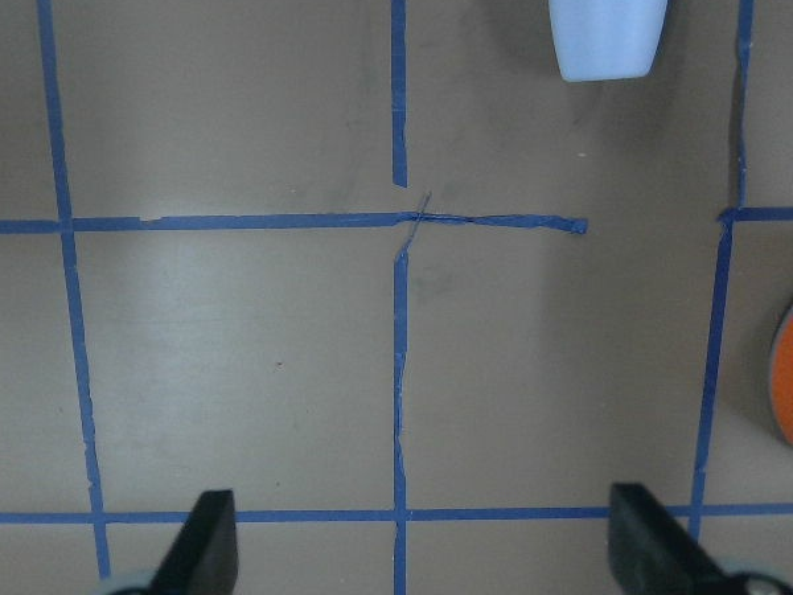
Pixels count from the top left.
Input: How far does the TCP still need to travel forward to reach the level of the cup located at x=609, y=20? Reply in plain English.
Output: The cup located at x=609, y=20 lies ahead of the gripper tips, along the gripper axis, by 224 mm.
Input: If the end effector should aim straight at the cup located at x=609, y=20, what in-plane move is needed? Reply in plain English.
Output: Getting the TCP in line with the cup located at x=609, y=20 takes 126 mm right and 189 mm up.
